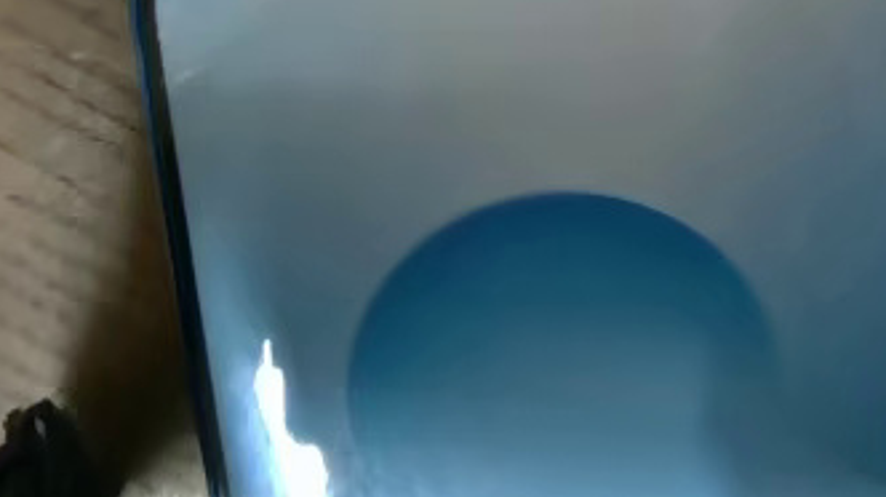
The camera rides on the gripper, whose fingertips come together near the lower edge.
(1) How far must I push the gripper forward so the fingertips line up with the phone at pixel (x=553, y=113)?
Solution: 9 mm
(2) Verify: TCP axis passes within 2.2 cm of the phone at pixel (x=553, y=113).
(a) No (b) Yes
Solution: (a) No
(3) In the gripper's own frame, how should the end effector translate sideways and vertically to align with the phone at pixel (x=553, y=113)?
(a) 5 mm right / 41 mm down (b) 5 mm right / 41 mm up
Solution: (b) 5 mm right / 41 mm up
